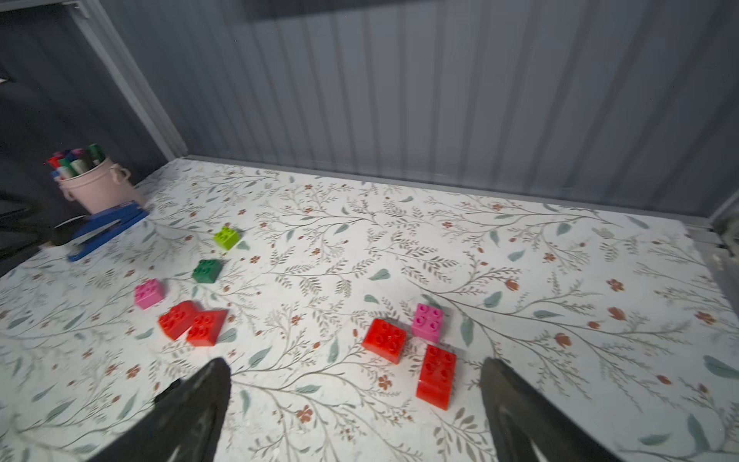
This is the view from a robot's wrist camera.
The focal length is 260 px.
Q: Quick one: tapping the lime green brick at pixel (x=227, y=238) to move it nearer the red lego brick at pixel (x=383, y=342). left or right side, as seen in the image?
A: Left
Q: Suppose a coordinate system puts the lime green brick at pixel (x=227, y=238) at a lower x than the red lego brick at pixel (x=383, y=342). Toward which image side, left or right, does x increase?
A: Right
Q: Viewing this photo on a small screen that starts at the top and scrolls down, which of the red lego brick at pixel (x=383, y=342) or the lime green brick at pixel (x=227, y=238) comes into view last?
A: The red lego brick
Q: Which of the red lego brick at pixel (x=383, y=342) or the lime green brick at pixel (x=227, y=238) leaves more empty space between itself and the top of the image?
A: The red lego brick
